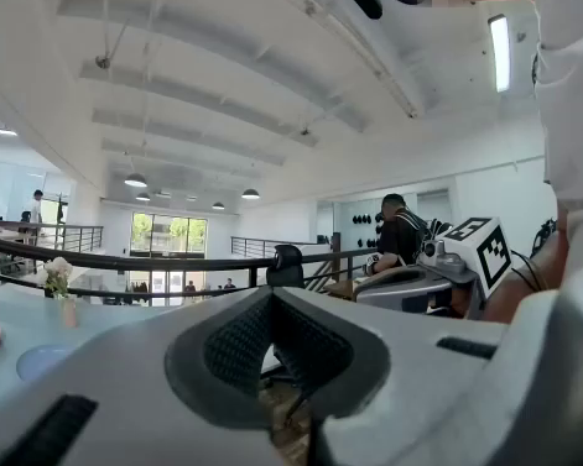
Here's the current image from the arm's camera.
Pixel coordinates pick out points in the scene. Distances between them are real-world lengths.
> Report the point-to-point distance between the spot at (178, 186) and the spot at (350, 223).
6.18 m
> Report the point-to-point distance between the spot at (185, 241) and the spot at (241, 52).
6.52 m
> Report the point-to-point distance between the spot at (260, 118) and the spot at (185, 77).
1.82 m
> Work out which of the spot at (217, 249) and the spot at (241, 52) is closer to the camera.
The spot at (241, 52)
> Work out how far the spot at (178, 186) is from the camera's viewpoint.
5.94 m
> Estimate the distance from the camera to the spot at (350, 223).
5.93 m
> quick q: the spot at (260, 118) under 7 m from the cam? Yes or no?
Yes
